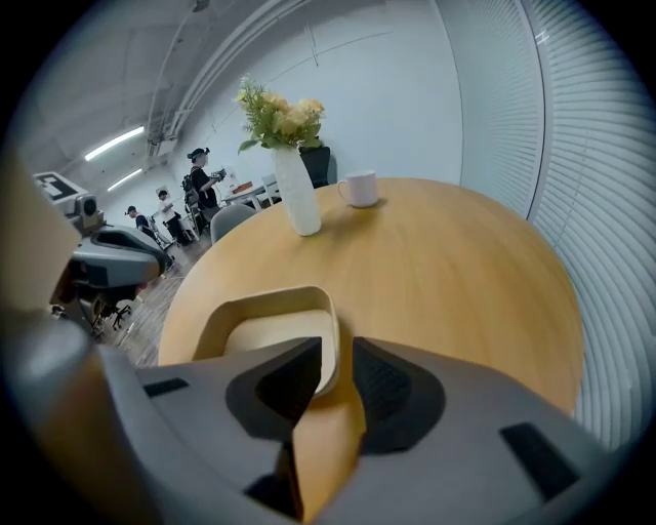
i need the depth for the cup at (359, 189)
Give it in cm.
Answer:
39.7
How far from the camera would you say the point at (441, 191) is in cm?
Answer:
45.4
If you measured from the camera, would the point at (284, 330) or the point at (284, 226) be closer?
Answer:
point at (284, 330)
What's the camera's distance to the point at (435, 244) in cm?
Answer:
25.4
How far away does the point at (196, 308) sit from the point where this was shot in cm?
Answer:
25.8
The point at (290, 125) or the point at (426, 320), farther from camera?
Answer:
point at (290, 125)
